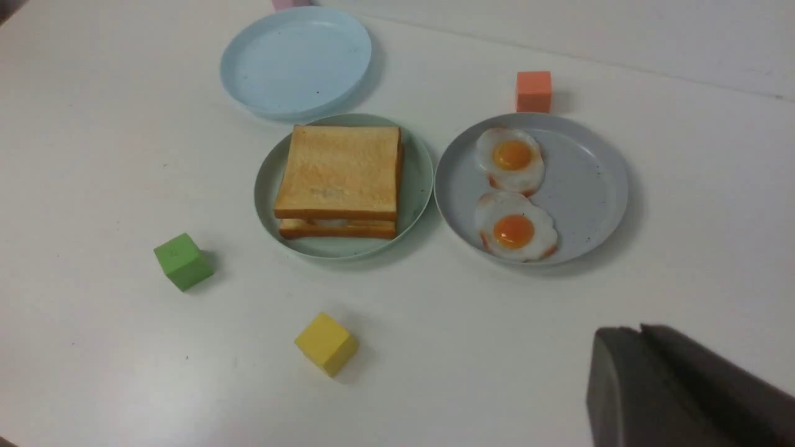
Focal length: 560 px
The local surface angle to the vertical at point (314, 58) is 89°.
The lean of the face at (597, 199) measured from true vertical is 88°.
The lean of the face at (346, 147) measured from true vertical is 84°.
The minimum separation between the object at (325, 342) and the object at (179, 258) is 13.1 cm.
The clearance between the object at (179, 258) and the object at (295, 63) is 17.8 cm.
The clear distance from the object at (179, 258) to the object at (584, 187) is 23.0 cm.
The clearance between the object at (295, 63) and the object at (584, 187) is 14.3 cm.
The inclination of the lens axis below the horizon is 57°.
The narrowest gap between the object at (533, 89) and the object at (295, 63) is 18.5 cm.
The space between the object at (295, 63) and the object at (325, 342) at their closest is 26.3 cm.
